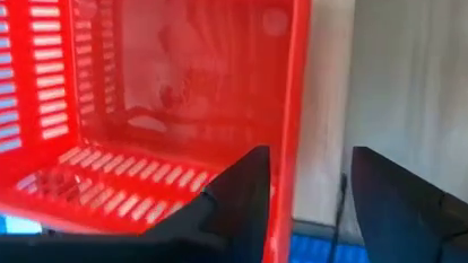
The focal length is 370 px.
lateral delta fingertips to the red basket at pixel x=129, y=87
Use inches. Left: 3.8 inches
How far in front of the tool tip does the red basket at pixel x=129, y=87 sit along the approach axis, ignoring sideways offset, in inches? 3.8 inches
